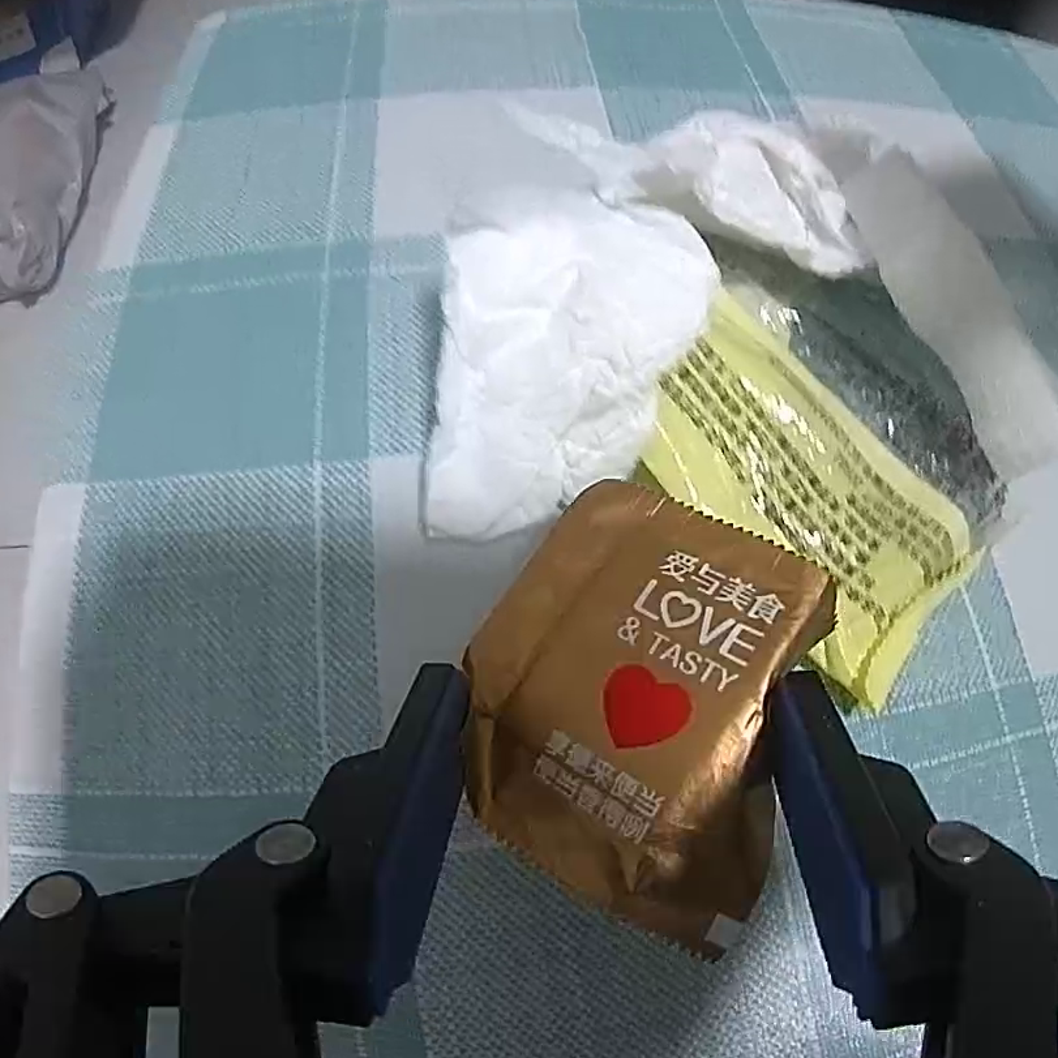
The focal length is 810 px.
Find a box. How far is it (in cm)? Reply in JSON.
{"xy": [31, 37], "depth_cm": 80.5}
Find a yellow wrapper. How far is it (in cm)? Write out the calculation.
Position in the image: (749, 444)
Opposite edges: (665, 378), (924, 622)
Span in pixels = sqrt((924 - 665)^2 + (622 - 378)^2) = 356 px
Actual span: about 7.8 cm
Distance from the camera = focal length * actual span / span in pixels = 810 * 7.8 / 356 = 17.7 cm
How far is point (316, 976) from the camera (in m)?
0.060
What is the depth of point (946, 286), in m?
0.167
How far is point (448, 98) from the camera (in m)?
0.243
